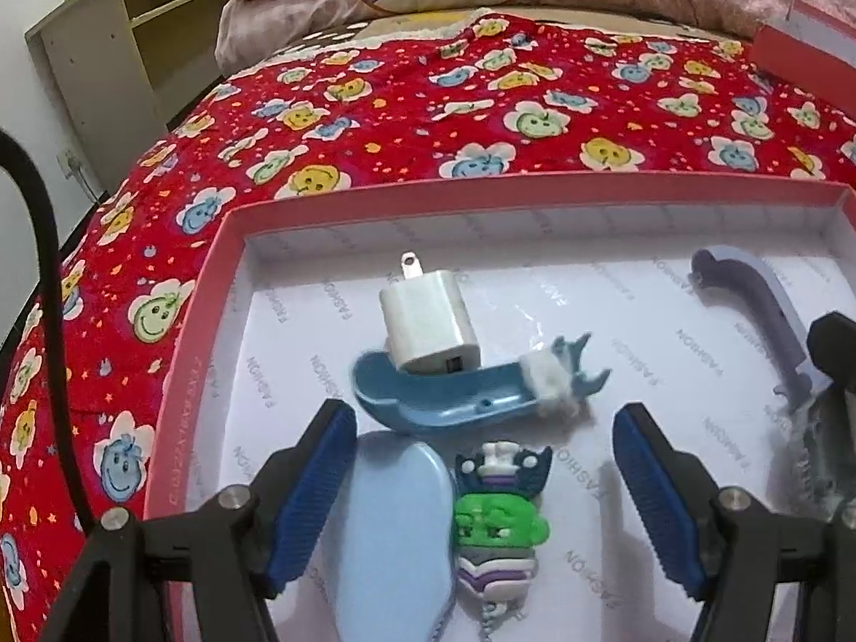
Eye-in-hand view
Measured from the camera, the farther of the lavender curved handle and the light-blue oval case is the lavender curved handle.
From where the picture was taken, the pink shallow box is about 12.8 centimetres away.
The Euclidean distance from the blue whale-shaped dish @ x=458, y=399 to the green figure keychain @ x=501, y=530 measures 4.1 centimetres.
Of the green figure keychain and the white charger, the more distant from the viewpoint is the white charger.
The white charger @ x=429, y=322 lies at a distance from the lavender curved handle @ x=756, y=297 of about 12.6 centimetres.
